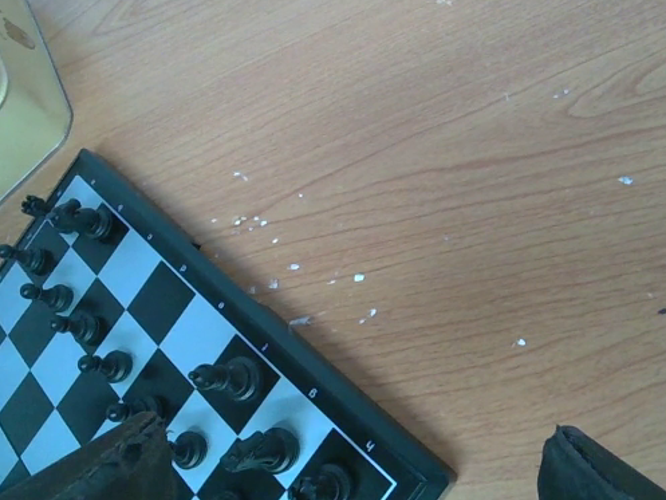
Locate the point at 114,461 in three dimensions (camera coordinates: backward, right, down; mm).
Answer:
(-73, -30, 30)

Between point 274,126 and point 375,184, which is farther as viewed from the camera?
point 274,126

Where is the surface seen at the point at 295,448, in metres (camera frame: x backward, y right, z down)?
(-0.208, -0.015, 0.079)

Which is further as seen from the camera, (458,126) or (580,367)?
(458,126)

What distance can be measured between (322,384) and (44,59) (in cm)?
33.0

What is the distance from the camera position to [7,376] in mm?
294

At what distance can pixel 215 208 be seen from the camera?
0.941 ft

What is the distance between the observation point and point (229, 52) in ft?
1.04

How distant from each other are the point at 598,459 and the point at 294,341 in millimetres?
163

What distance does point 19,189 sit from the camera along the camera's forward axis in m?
0.37

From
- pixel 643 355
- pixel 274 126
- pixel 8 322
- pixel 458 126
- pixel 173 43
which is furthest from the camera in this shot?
pixel 173 43

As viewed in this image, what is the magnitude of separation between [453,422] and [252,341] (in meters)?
0.09

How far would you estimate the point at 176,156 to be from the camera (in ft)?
1.02

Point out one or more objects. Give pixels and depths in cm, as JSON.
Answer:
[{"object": "table", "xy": [488, 146], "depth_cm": 23.0}]

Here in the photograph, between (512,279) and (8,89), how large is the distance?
31.2 cm

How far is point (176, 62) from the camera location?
1.100 feet

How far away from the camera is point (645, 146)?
0.20m

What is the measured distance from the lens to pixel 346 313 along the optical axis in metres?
0.24
